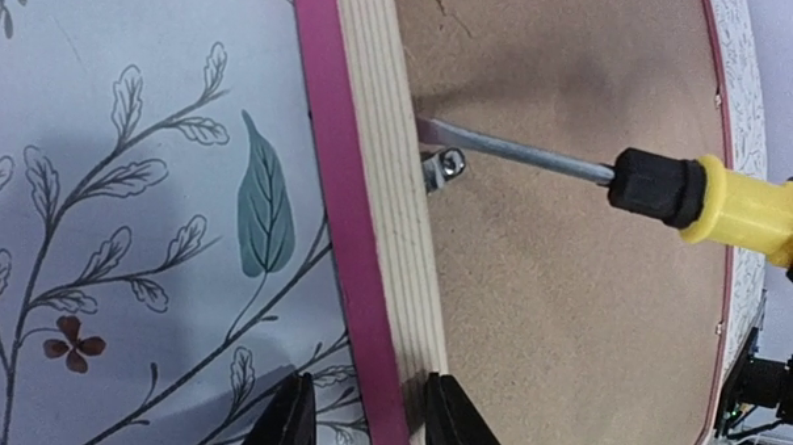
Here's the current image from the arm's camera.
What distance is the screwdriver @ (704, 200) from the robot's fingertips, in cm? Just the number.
8.3
